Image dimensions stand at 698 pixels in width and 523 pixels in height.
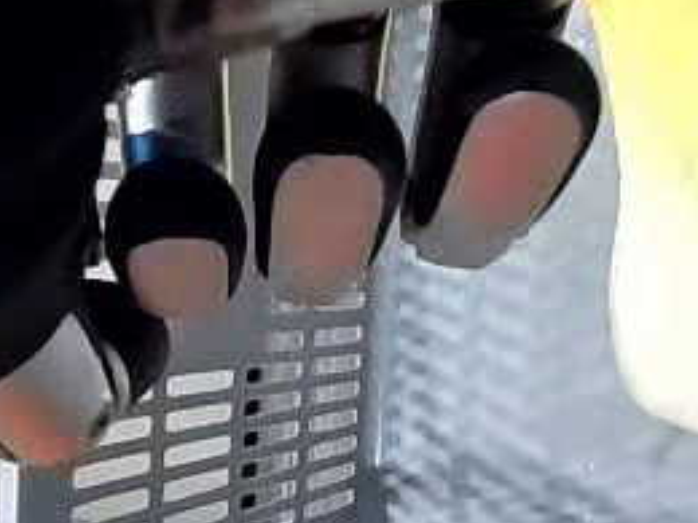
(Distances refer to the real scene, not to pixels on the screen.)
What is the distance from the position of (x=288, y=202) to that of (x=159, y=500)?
0.211 metres

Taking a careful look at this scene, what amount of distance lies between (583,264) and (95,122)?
27.4 centimetres

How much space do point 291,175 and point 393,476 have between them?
29.0cm

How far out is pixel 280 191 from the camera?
99mm

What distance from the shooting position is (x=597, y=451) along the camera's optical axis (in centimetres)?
30.9

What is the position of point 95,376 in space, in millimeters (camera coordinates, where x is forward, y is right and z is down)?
(106, -34, 16)

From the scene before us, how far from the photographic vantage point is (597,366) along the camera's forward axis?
0.317 metres

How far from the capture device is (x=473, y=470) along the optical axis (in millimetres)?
350

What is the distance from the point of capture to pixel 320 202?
0.102 meters

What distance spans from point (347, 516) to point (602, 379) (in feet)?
0.383

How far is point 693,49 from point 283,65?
155 mm

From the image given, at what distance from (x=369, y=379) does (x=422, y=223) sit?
0.259m

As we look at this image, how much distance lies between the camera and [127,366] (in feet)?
0.377

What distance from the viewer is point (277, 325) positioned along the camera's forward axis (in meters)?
0.327

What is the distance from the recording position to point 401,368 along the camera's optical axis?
0.365 meters

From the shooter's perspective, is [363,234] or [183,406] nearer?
[363,234]

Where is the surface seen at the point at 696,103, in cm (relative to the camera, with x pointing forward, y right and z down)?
(23.4, 8.6, -4.0)

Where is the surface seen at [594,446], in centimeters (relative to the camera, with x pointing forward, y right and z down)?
(31.1, 8.5, 6.7)

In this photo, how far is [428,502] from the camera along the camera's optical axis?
36.0cm

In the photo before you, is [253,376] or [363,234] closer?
[363,234]
